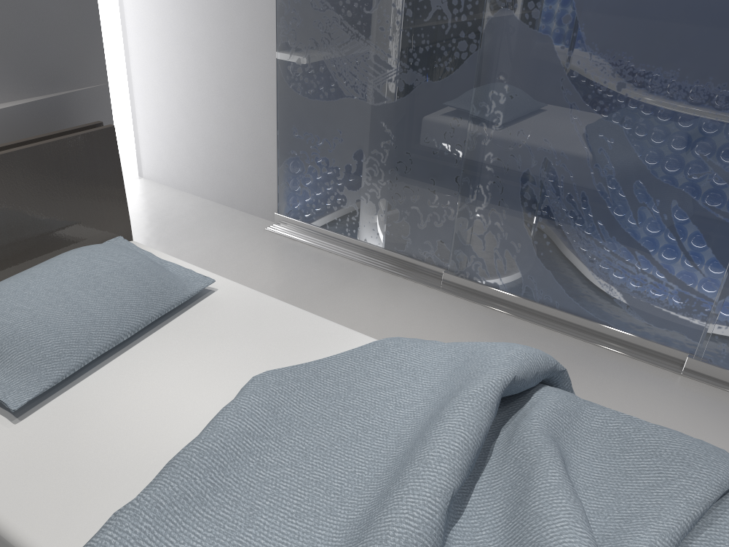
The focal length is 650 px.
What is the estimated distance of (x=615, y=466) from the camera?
141 centimetres

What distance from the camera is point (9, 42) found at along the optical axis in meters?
2.02

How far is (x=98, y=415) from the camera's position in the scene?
1.52 m

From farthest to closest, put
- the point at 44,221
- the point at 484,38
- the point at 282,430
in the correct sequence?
1. the point at 484,38
2. the point at 44,221
3. the point at 282,430

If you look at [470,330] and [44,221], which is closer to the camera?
[44,221]

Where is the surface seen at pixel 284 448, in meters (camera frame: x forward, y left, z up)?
(1.42, 0.18, -0.38)

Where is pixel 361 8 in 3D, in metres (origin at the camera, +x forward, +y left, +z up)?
(2.74, 0.01, 1.12)

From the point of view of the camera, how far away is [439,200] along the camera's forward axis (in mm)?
2892

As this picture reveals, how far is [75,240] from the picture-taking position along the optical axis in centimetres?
216

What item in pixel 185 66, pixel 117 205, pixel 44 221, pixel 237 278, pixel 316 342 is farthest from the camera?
pixel 185 66

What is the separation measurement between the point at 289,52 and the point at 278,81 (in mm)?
159

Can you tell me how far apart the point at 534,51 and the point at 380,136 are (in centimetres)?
80

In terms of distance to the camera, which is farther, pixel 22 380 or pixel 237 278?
pixel 237 278

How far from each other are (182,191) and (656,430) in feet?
10.0

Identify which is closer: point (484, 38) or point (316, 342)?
point (316, 342)

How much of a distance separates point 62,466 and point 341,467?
0.59 m

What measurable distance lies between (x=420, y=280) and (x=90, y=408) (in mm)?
1786

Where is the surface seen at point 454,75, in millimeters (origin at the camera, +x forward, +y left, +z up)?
(2628, -367, 806)

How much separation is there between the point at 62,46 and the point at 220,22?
1.18m

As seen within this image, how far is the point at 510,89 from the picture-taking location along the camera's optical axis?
250cm

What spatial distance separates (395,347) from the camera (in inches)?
69.7

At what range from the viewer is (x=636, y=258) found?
2490mm

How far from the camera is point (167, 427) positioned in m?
1.50
